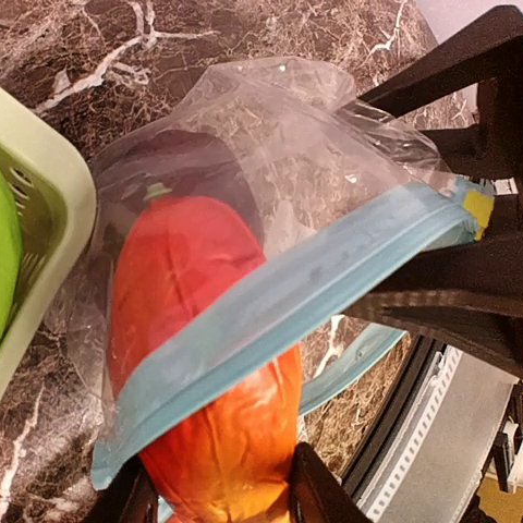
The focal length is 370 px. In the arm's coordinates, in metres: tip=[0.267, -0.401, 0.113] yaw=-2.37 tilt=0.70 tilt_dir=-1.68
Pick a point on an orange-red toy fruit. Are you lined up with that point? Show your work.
Orange-red toy fruit: at (172, 272)
Spot straight below the gripper: (224, 460)
Error right in the picture ≈ -0.021 m
Error up in the picture ≈ 0.052 m
Picture right, in the arm's axes = (cos(yaw), sin(yaw)) = (cos(-2.37), sin(-2.37)) = (-0.717, -0.697)
Picture up, in the arm's axes = (-sin(yaw), cos(yaw)) = (0.697, -0.717)
Move = error right × picture right + error up × picture up = -0.021 × (-0.717, -0.697) + 0.052 × (0.697, -0.717) = (0.051, -0.023) m
Goal = tip + move = (0.267, -0.401) + (0.051, -0.023) = (0.318, -0.424) m
Length of the move = √(0.051² + (-0.023)²) = 0.056 m
Lined up (within 0.02 m)? 0.056 ≥ 0.02, so no
